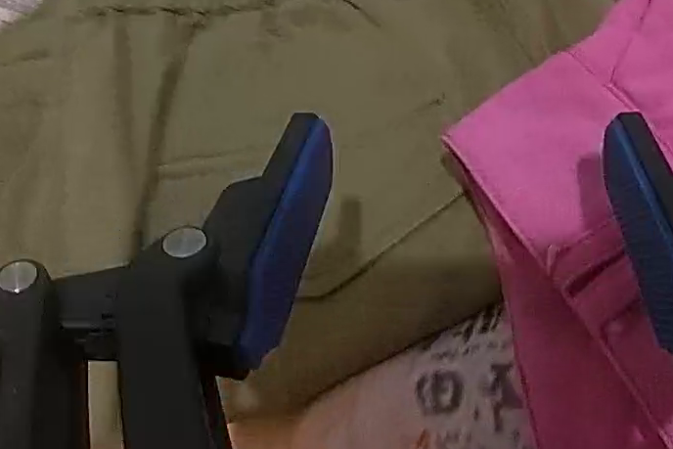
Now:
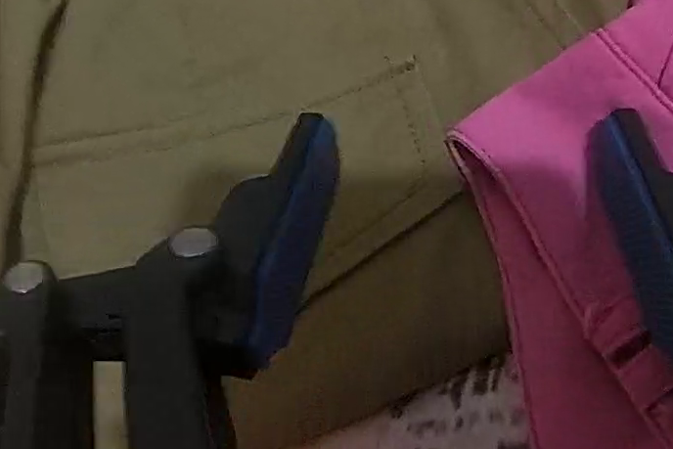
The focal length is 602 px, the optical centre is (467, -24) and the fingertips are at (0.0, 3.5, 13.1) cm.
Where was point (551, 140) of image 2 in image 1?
[528, 145]
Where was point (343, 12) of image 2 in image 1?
[390, 63]
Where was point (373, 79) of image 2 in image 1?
[411, 112]
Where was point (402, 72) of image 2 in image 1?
[432, 106]
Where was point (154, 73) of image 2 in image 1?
[251, 110]
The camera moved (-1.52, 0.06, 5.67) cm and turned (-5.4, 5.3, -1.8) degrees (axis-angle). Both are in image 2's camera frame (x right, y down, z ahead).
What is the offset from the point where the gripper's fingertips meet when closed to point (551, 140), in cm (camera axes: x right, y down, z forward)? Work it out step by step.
Same point in image 1: (528, 145)
Lens distortion: small
With the camera's turn undone = (528, 145) rotated by (5.4, -5.3, 1.8) degrees = (467, 85)
Disparity in x = 467 − 551 = -84 px
Pixels from centre = 467 − 467 = 0 px
Depth = (focal length × move right − pixels from centre × move ahead) ÷ disparity = (602 × (-1.52) − 0 × 5.67) ÷ (-84) = (-915.04 − 0) ÷ (-84) = -915.04 ÷ (-84) = 10.9 cm
Right of the camera ≈ 1.6 cm
Down from the camera ≈ 3.1 cm
From the fingertips = (right, down, depth) − fingertips = (1.6, 3.1, 10.9) − (0.0, 3.5, 13.1) = (1.6, -0.4, -2.2) cm
If I closed now, would that point be between the fingertips? yes
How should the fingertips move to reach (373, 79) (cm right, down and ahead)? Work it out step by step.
Same point in image 1: (411, 112)
Lens distortion: small
With the camera's turn undone = (411, 112) rotated by (5.4, -5.3, 1.8) degrees = (352, 52)
Disparity in y = 52 − 79 = -27 px
Pixels from centre = 52 − (-24) = 76 px
Depth = (focal length × move down − pixels from centre × move ahead) ÷ disparity = (602 × 0.06 − 76 × 5.67) ÷ (-27) = (36.12 − 430.92) ÷ (-27) = -394.8 ÷ (-27) = 14.6 cm
Right of the camera = (x − centre x) × depth ÷ focal length = (373 − 467) × 14.6 ÷ 602 = -2.3 cm
Down from the camera = (y − centre y) × depth ÷ focal length = (79 − (-24)) × 14.6 ÷ 602 = 2.5 cm
From the fingertips = (right, down, depth) − fingertips = (-2.3, 2.5, 14.6) − (0.0, 3.5, 13.1) = (-2.3, -1.0, 1.5) cm
If I closed now, would that point be between the fingertips? no
